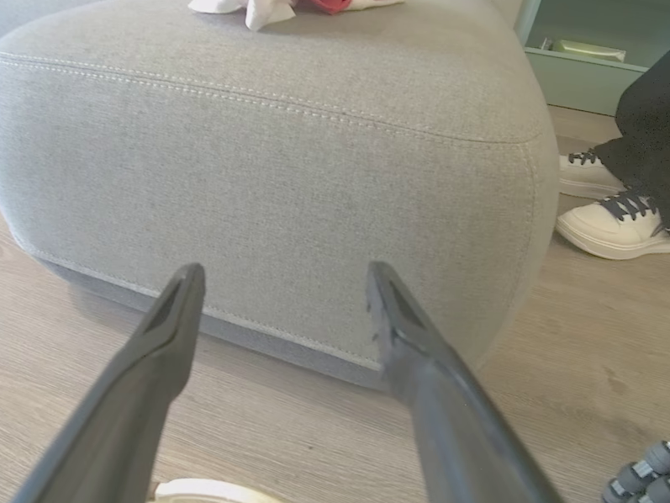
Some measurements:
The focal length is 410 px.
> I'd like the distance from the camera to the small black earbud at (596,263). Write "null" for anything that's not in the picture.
null
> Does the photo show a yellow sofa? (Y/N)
N
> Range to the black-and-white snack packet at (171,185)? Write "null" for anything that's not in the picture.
null
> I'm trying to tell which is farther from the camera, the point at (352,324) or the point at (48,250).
the point at (48,250)
